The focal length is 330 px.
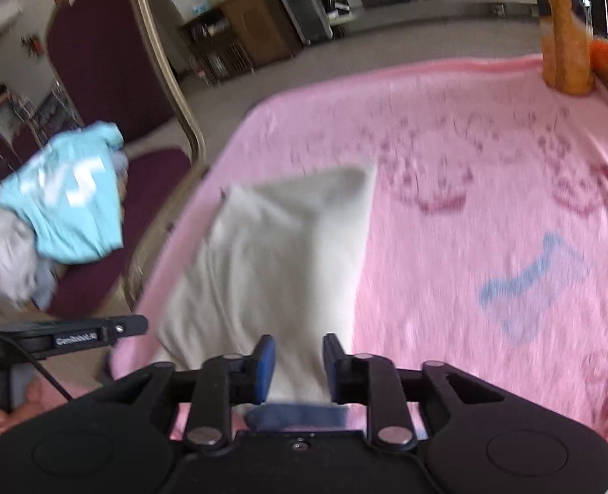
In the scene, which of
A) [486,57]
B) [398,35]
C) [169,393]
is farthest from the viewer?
[398,35]

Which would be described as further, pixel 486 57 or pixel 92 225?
pixel 486 57

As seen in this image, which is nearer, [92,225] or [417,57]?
[92,225]

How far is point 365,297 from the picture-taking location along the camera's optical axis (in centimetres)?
28.1

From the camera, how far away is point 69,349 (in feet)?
0.60

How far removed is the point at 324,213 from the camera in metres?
0.33

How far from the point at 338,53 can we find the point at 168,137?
150.8 centimetres

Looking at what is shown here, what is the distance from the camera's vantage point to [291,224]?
334mm

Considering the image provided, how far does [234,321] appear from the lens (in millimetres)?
291

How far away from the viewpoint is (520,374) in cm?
18.6

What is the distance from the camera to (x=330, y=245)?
0.974 feet

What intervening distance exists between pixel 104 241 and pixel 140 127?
1.124 ft

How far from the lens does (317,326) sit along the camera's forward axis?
0.854ft

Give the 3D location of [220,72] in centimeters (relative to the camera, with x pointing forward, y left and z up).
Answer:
(228.9, 66.0, 140.1)

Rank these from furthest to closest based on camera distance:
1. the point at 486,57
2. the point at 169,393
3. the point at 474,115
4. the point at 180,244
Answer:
the point at 486,57 > the point at 180,244 > the point at 474,115 > the point at 169,393

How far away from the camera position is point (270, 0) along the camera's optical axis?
1.75m

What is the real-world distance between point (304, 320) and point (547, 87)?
0.50 meters

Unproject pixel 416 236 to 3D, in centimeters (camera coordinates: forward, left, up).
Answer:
(29.9, -10.7, 1.1)

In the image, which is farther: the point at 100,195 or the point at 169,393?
the point at 100,195

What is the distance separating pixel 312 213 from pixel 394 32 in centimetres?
203.2

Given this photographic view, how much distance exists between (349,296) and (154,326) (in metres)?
0.25

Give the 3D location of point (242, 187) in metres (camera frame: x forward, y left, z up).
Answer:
(0.436, 0.084, 0.081)

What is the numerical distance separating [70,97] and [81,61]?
0.409 ft
